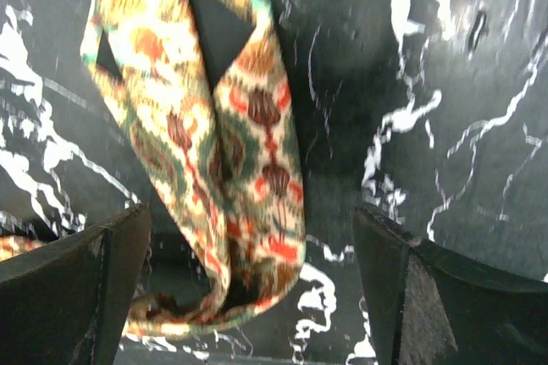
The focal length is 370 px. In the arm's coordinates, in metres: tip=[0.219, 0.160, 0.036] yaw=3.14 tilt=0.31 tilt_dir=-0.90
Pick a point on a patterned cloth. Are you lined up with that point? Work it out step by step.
Patterned cloth: pixel (213, 141)
Where the gripper would land: (256, 190)
Offset right in the image ≈ -0.015 m
Offset up in the image ≈ 0.027 m
Image right, in the arm's axes = (cos(yaw), sin(yaw)) = (cos(3.14), sin(3.14)) = (-1.000, 0.002)
Image up, in the arm's axes = (-sin(yaw), cos(yaw)) = (-0.002, -1.000)
Move = offset right * image right + offset up * image up = -0.015 * (-1.000, 0.002) + 0.027 * (-0.002, -1.000) = (0.015, -0.027) m
Target = tip + move = (0.219, 0.160) + (0.015, -0.027) = (0.234, 0.133) m
Distance to move = sqrt(0.015^2 + (-0.027)^2) = 0.031 m
Lined up (within 0.02 m)? 0.031 >= 0.02, so no
